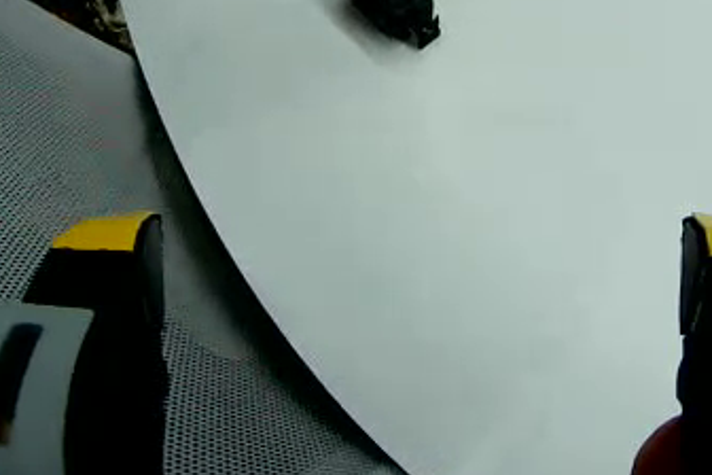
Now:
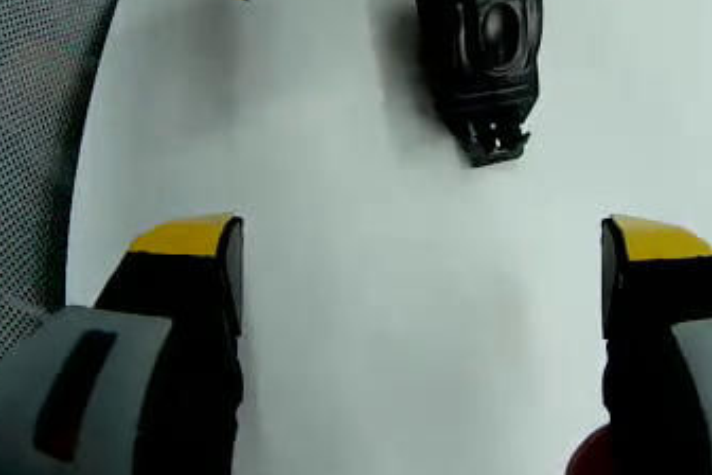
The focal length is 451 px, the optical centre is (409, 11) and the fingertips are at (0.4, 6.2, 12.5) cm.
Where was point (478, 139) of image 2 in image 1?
[415, 35]
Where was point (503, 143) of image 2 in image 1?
[427, 28]
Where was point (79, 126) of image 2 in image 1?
[170, 151]
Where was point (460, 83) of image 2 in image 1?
[394, 6]
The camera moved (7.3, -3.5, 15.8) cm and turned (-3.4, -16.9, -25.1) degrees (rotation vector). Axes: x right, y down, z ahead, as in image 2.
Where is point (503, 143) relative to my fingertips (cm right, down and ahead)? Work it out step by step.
Match in image 1: (427, 28)
Lens distortion: small
Corrected for the turn = (427, 28) rotated by (3.4, 16.9, 25.1) degrees = (558, 38)
Parallax in y = 38 − 143 = -105 px
Pixels from centre = 38 − 11 = 27 px
Depth = (focal length × move down − pixels from centre × move ahead) ÷ parallax = (451 × (-3.5) − 27 × 15.8) ÷ (-105) = (-1578.5 − 426.6) ÷ (-105) = -2005.1 ÷ (-105) = 19.1 cm
Right of the camera ≈ 4.1 cm
Down from the camera ≈ 5.9 cm
Offset = (right, down, depth) − fingertips = (4.1, 5.9, 19.1) − (0.4, 6.2, 12.5) = (3.7, -0.3, 6.6) cm
Between the fingers? no
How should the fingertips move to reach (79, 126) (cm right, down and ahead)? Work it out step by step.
Match in image 1: (170, 151)
Lens distortion: too large to triangulate
Depth ≈ 22.8 cm
Right of the camera ≈ -21.5 cm
Down from the camera ≈ 7.5 cm
Offset = (right, down, depth) − fingertips = (-21.5, 7.5, 22.8) − (0.4, 6.2, 12.5) = (-21.9, 1.3, 10.3) cm
Between the fingers? no
